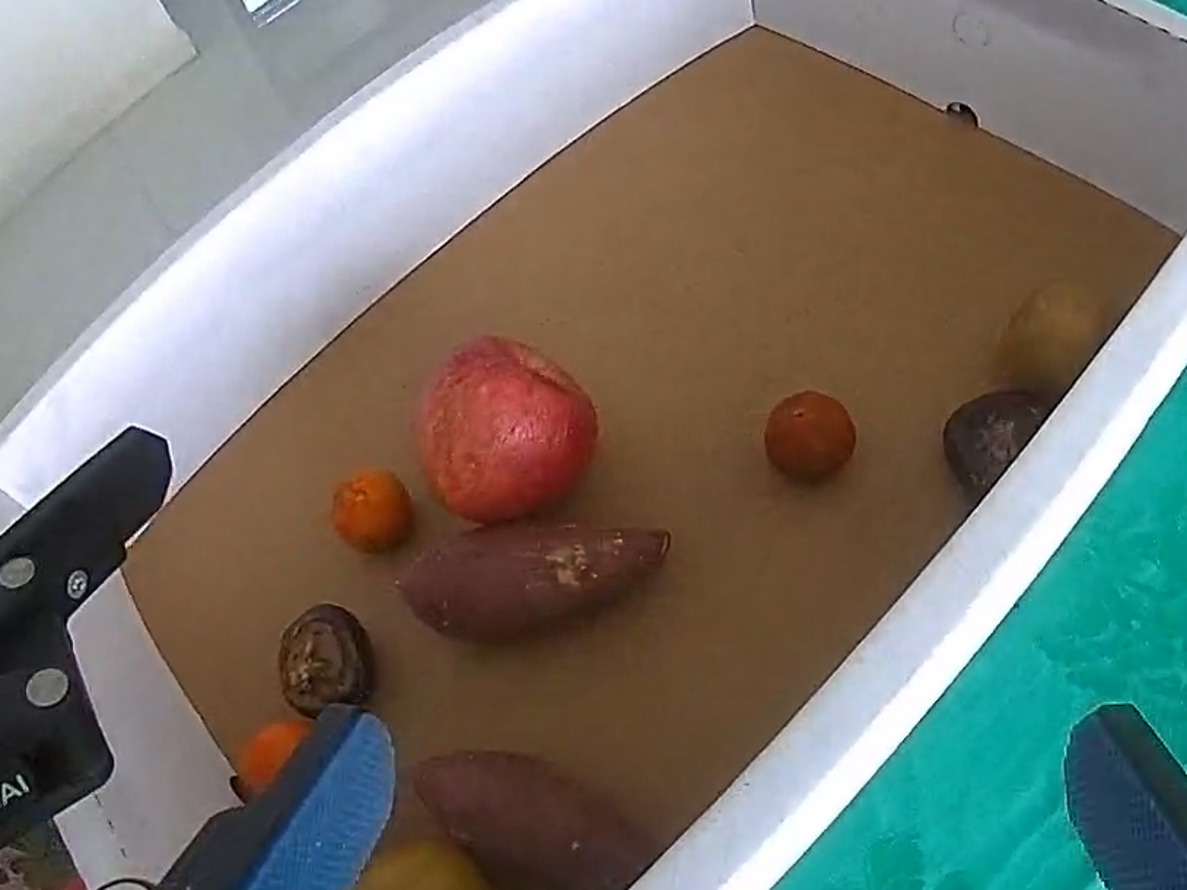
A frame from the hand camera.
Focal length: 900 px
For an arm entering from the right edge of the camera's view, which of the orange @ (365, 507) or the brown round fruit @ (811, 434) is first in line? Answer in JSON.
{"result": "the brown round fruit"}

If you number the objects in this photo along a horizontal line so that the brown round fruit @ (811, 434) gets a larger number than the orange @ (365, 507), do you start counting from the right or left? Answer in JSON.
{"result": "left"}

If arms enter from the left and right edges of the photo and the nearer arm always does the grasp, should the right arm take the box @ (1103, 85)? Answer in JSON.
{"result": "yes"}

